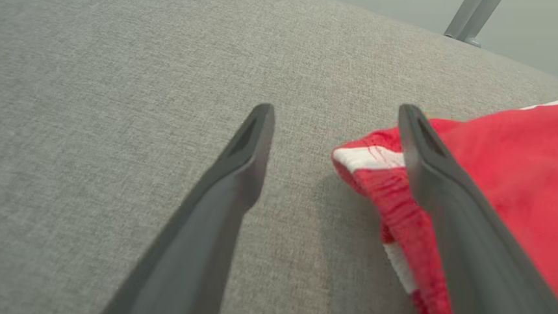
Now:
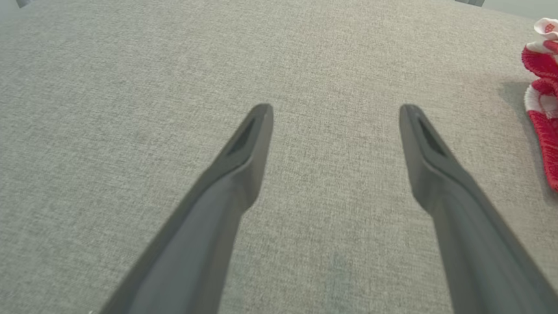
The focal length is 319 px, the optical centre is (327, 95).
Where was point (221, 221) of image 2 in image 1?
on the gripper
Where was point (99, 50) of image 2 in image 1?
out of view
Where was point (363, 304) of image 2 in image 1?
out of view
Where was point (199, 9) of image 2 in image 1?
[78, 52]
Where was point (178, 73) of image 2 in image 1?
out of view
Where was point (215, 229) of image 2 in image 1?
on the gripper
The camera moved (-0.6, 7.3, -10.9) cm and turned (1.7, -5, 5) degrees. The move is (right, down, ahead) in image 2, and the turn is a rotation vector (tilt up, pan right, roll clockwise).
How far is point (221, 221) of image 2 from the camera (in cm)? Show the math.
Match in image 1: it moves with the camera, so can't triangulate
Depth by eye ≈ 7.0 cm
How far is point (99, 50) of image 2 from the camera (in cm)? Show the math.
Match in image 1: out of view, so can't triangulate
Depth by eye ≈ 23.6 cm
